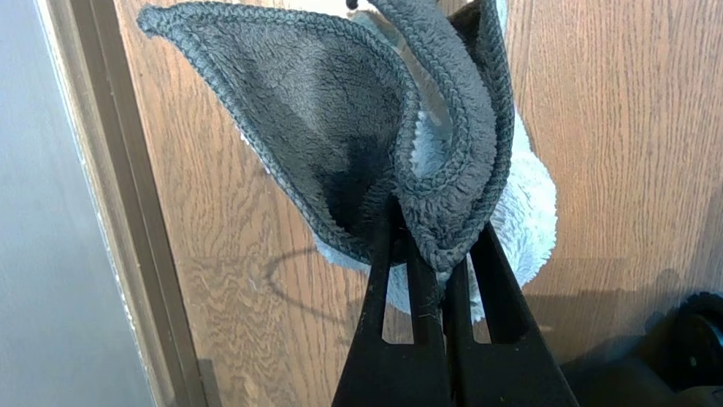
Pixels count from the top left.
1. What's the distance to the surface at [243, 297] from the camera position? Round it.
55 cm
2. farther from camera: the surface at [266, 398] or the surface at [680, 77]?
the surface at [266, 398]
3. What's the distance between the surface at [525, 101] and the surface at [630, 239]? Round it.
19 cm
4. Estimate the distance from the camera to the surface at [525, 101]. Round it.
45 cm
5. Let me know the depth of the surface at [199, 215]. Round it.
51 cm
